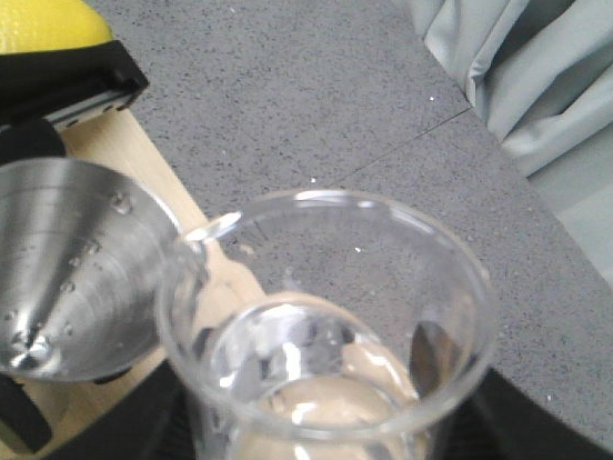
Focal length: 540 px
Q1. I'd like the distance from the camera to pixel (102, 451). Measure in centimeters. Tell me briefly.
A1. The distance between the lens and pixel (102, 451) is 7.2 centimeters.

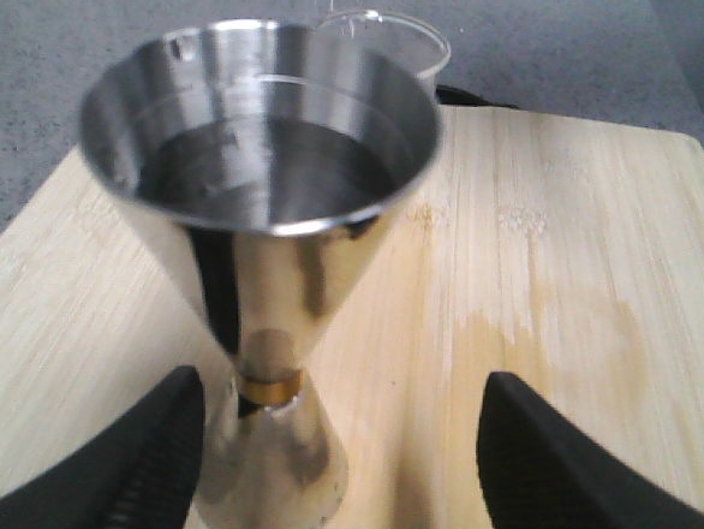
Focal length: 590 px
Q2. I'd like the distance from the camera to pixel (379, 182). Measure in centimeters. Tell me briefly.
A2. The distance between the lens and pixel (379, 182) is 9.0 centimeters.

